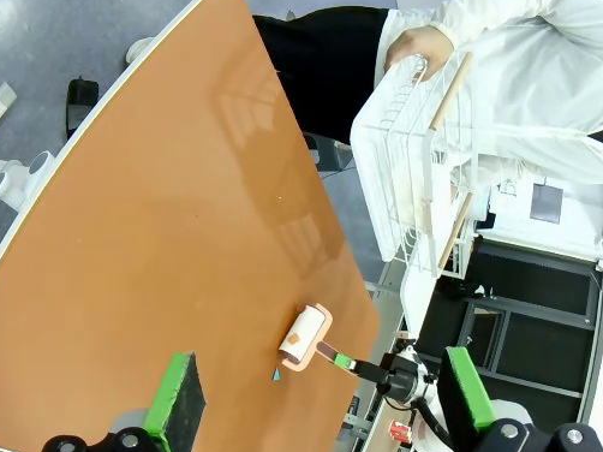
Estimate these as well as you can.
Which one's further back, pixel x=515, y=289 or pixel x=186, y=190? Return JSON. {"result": "pixel x=515, y=289"}
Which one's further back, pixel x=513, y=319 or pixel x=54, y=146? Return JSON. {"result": "pixel x=513, y=319"}
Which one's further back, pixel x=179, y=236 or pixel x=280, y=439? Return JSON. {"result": "pixel x=280, y=439"}
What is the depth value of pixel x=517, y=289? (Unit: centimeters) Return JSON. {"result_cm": 359.5}
